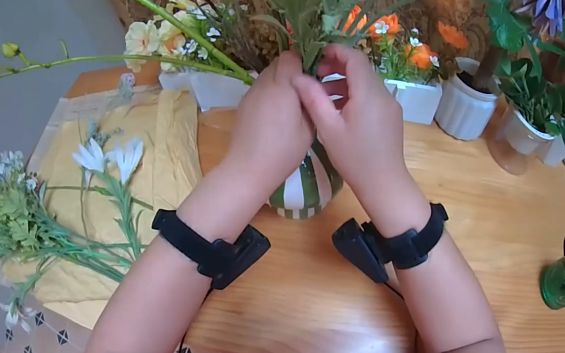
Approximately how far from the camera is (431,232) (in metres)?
0.245

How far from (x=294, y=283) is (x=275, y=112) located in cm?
24.5

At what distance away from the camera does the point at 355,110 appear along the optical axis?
0.223 m

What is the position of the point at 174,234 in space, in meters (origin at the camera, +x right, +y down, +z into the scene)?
(-0.089, 0.047, 0.248)

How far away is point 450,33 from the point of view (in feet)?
1.290

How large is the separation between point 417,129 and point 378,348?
1.231 ft

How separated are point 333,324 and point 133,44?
1.671 ft

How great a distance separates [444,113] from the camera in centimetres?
48.8

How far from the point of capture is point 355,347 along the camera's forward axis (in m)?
0.355

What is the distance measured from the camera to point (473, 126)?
47.6 cm

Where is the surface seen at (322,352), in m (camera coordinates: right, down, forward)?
(0.055, 0.219, 0.354)

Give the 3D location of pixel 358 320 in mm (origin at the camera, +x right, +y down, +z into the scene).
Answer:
(103, 183, 372)

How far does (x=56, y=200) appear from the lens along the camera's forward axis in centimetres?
49.9

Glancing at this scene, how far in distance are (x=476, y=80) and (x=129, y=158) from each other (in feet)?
1.948

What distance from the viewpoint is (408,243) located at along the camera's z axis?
0.243m

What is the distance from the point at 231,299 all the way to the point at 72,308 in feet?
0.795

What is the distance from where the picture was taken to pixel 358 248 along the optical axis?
278 mm
